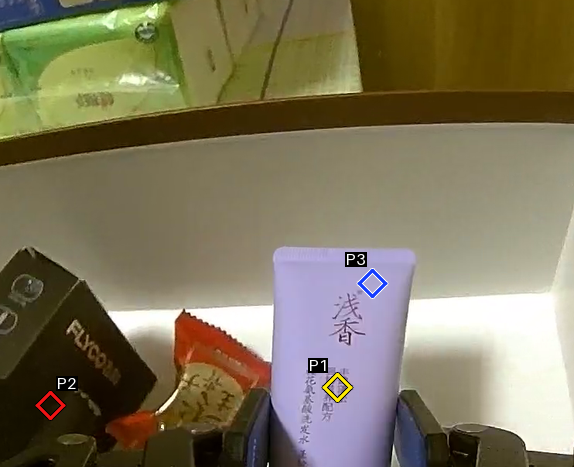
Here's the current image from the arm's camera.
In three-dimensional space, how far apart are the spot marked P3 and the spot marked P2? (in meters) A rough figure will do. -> Approx. 0.14 m.
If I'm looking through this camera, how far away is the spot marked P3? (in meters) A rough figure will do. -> Approx. 0.14 m.
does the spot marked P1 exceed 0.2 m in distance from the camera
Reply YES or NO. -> NO.
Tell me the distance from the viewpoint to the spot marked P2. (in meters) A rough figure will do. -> Approx. 0.20 m.
